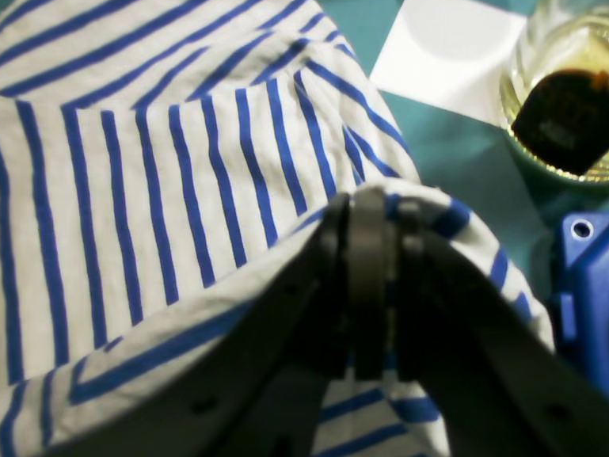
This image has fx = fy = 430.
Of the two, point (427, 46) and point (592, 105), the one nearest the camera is point (592, 105).
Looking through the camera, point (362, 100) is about 232 mm away.
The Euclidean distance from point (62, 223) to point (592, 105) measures 255 mm.
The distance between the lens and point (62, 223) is 240 mm.
